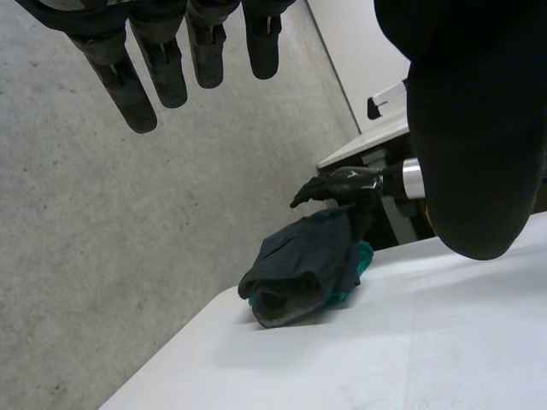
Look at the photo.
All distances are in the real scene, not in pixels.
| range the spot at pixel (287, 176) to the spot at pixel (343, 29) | 1.60 metres |
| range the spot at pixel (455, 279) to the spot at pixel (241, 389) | 0.34 metres |
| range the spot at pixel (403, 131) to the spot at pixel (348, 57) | 1.21 metres |
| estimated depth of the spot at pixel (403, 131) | 1.53 metres |
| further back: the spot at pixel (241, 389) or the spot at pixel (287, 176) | the spot at pixel (287, 176) |
